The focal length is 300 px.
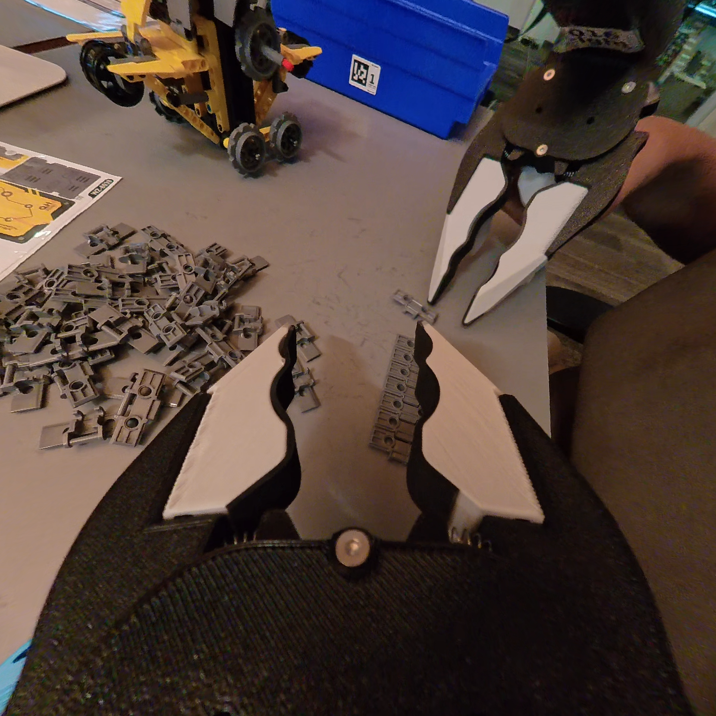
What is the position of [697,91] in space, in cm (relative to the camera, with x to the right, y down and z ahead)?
(332.2, -260.8, 293.6)

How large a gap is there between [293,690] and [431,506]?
4.4cm

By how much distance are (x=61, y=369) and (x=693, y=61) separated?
18.696ft

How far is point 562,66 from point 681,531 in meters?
0.26

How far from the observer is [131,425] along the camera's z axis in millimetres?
150

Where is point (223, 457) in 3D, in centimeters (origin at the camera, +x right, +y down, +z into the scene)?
(-3.2, 2.4, 7.2)

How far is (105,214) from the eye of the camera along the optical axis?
224mm

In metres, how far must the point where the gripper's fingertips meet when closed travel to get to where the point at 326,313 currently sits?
0.07

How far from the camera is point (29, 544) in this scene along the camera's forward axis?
12.4 centimetres

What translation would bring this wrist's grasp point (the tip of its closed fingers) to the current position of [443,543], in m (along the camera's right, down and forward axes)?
(0.015, 0.047, -0.099)

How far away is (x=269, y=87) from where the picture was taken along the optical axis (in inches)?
11.73

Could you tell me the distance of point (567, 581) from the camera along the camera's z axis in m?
0.05

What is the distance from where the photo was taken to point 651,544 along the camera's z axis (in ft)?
0.47

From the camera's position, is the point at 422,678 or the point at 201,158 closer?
the point at 422,678

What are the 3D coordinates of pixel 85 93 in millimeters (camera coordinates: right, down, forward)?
(-269, -262, 297)

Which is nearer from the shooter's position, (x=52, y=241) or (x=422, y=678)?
(x=422, y=678)

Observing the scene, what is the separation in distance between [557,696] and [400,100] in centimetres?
53.3

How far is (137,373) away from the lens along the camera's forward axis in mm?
162

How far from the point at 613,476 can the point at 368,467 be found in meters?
0.14

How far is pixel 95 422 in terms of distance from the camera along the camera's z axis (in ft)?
0.47

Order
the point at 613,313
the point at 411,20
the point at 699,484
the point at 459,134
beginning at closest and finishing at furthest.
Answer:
the point at 699,484 → the point at 613,313 → the point at 411,20 → the point at 459,134

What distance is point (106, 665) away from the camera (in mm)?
40

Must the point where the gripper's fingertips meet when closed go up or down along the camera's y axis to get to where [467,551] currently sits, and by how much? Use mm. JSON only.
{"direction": "down", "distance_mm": 48}

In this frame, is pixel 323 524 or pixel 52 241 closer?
pixel 323 524

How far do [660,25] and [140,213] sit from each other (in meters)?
0.33

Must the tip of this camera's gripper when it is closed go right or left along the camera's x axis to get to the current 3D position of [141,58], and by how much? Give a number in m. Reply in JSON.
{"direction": "left", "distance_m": 0.151}

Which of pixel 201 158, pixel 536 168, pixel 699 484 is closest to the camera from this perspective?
pixel 699 484
